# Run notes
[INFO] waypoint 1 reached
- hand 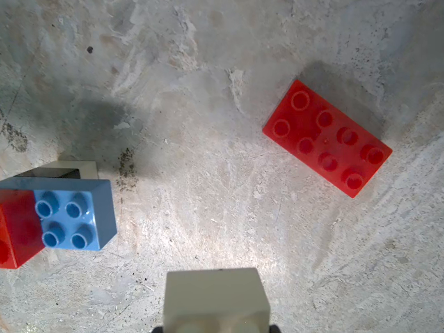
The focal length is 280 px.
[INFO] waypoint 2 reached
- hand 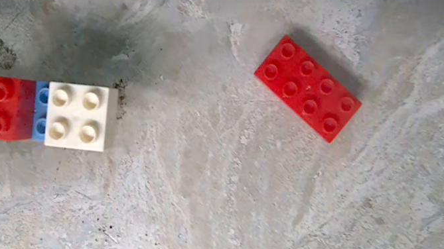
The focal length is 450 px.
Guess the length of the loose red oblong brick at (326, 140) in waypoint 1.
Judging from the image, the loose red oblong brick at (326, 140) in waypoint 1 is about 6.2 centimetres long.
